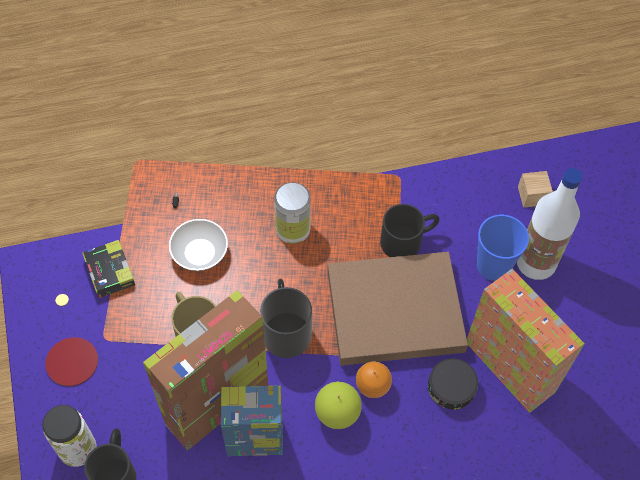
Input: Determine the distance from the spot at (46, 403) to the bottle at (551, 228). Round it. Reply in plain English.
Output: About 3 feet.
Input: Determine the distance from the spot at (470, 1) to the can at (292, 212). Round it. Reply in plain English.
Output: About 5 feet.
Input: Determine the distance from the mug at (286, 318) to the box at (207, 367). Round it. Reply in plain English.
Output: About 1 foot.
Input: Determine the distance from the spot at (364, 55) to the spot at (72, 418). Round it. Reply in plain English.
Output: About 5 feet.
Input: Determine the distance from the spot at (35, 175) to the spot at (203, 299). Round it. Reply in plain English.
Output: About 4 feet.
